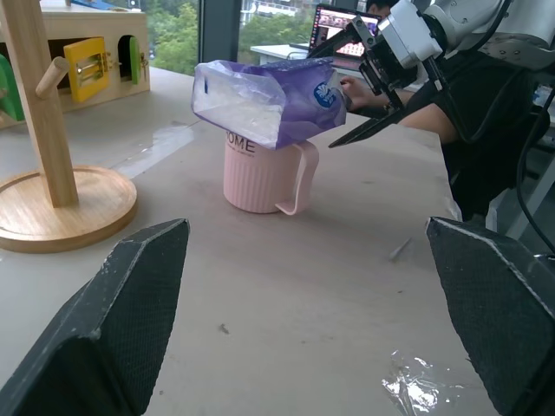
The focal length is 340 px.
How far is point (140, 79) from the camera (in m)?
0.591
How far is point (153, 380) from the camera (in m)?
0.073
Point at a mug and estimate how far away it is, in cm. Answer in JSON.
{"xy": [258, 173], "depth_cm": 31.5}
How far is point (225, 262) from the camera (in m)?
0.278
